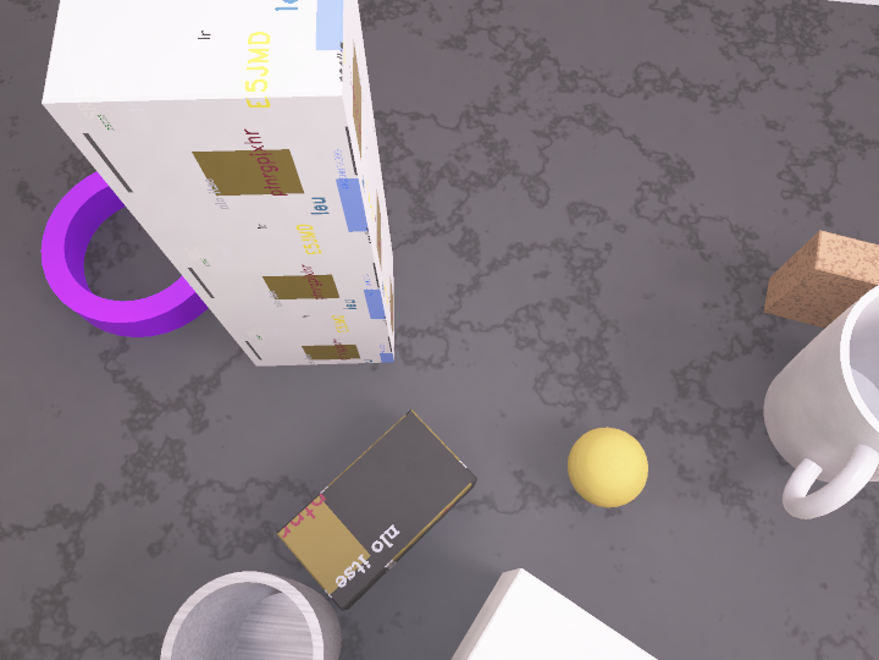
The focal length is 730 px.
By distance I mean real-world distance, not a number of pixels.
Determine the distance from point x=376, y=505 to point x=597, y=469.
Around 0.108 m.

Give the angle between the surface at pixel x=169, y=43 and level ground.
Around 0 degrees.

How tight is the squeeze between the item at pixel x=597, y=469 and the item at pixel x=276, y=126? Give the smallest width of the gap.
Around 0.106 m.

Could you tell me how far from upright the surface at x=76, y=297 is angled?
Around 90 degrees.

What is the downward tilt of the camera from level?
Around 70 degrees.

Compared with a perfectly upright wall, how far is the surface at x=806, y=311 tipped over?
Around 0 degrees.

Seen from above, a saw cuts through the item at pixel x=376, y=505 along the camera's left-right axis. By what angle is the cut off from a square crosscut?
Around 46 degrees.

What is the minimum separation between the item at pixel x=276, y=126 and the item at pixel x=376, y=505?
Around 0.035 m.

